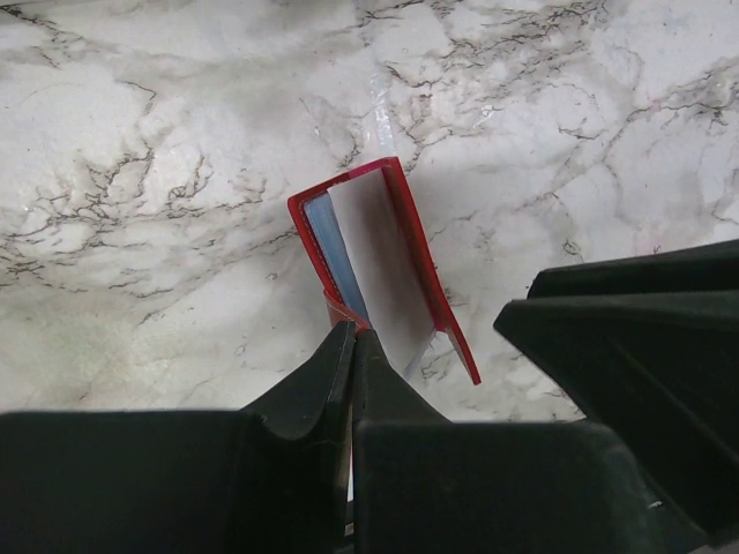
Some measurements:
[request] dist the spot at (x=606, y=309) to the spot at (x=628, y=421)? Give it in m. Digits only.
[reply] 0.035
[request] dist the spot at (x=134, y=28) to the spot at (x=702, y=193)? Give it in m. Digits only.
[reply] 0.356
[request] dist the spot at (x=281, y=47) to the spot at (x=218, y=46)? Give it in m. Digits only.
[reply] 0.030
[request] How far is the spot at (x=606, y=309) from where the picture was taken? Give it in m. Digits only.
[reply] 0.123
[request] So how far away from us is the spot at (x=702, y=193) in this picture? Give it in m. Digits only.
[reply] 0.307
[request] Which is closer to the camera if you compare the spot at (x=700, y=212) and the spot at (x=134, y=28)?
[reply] spot at (x=134, y=28)
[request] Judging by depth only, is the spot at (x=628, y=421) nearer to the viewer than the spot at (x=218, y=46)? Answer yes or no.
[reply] Yes.
